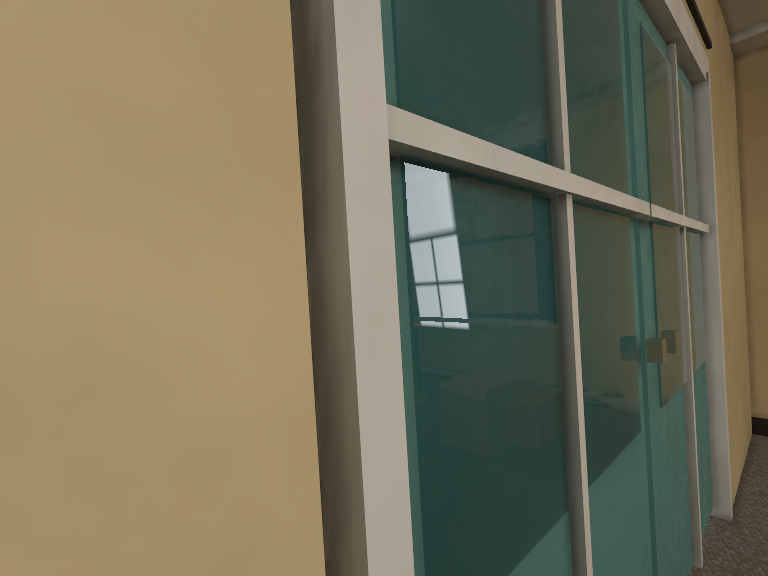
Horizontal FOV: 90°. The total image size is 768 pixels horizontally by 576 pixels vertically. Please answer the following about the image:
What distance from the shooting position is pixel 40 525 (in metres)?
0.213

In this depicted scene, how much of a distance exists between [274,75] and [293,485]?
0.343 meters

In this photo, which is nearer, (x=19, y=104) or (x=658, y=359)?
(x=19, y=104)

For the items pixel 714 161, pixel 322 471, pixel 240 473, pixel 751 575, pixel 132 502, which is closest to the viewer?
pixel 132 502

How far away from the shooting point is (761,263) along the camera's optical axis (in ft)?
9.508

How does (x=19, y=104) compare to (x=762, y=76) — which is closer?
(x=19, y=104)

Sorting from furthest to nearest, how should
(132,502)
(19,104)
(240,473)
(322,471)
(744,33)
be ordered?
(744,33)
(322,471)
(240,473)
(132,502)
(19,104)

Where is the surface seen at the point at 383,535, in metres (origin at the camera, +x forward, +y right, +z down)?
(0.370, 0.000, 0.240)

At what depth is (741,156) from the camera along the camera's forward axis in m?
2.949

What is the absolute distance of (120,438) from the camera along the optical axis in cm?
23.9

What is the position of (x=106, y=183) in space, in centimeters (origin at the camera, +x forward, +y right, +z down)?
(23.9, -17.4, -6.5)

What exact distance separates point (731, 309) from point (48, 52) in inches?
125.02

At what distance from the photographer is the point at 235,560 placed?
28.4 centimetres

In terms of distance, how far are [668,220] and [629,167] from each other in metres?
0.326

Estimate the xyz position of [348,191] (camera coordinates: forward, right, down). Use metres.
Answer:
(0.355, -0.033, -0.090)

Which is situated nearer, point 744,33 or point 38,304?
point 38,304

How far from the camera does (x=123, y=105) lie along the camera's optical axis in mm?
246

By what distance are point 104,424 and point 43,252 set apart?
10.8cm

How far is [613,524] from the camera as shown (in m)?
0.999

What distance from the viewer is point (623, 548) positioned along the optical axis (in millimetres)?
1046

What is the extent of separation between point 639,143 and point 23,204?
1578 mm

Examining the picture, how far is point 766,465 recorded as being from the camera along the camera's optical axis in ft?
8.193

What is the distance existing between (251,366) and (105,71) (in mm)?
218
